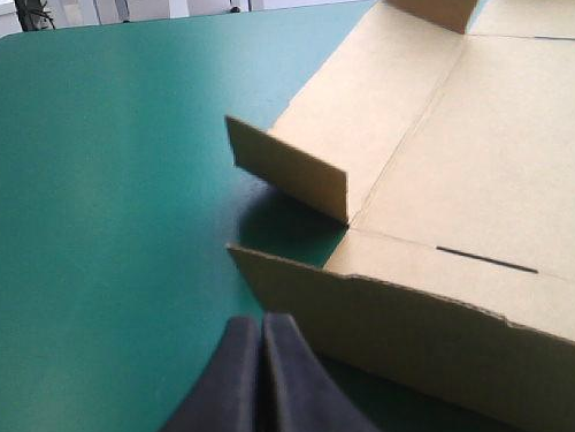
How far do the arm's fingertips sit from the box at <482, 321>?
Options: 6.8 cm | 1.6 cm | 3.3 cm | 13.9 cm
13.9 cm
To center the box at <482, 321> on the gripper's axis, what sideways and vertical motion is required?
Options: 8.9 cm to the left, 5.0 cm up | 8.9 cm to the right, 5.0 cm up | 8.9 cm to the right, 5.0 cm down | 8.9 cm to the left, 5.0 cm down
8.9 cm to the right, 5.0 cm down
